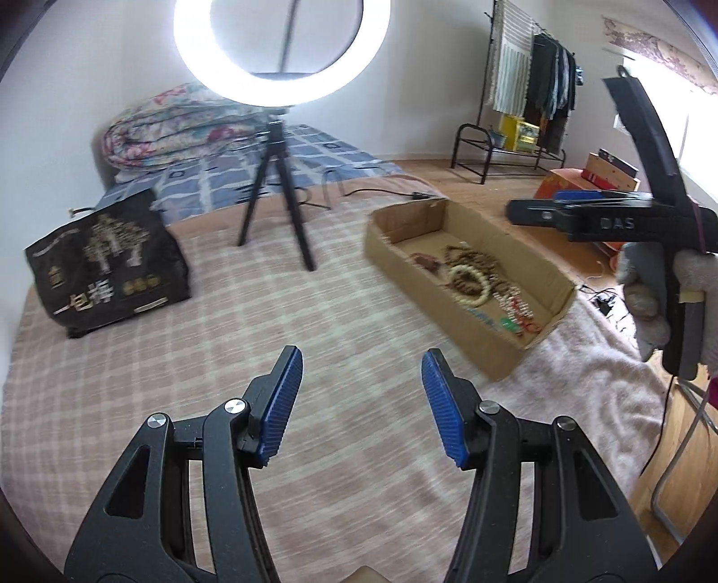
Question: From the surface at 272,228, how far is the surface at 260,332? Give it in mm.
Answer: 223

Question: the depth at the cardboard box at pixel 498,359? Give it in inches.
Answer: 9.1

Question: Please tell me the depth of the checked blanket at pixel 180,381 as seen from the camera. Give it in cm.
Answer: 22.5

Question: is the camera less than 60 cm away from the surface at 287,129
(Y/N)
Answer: N

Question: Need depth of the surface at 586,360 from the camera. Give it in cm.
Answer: 25.9

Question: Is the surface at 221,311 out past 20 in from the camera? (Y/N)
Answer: N

